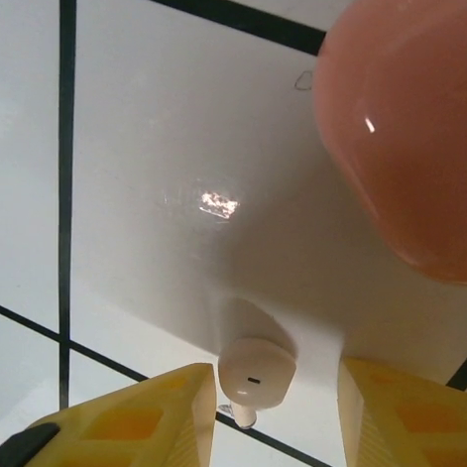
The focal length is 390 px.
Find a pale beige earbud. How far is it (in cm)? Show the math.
Pixel: (257, 369)
Edges: (229, 346), (277, 405)
Apparent size = sqrt((277 - 229)^2 + (405 - 346)^2) = 76 px
Physical size: about 1.7 cm
Depth = focal length * physical size / apparent size = 390 * 1.7 / 76 = 8.7 cm
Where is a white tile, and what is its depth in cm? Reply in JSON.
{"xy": [3, 47], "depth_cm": 8.2}
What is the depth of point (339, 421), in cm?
9.9
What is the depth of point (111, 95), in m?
0.079
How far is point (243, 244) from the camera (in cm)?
8.5
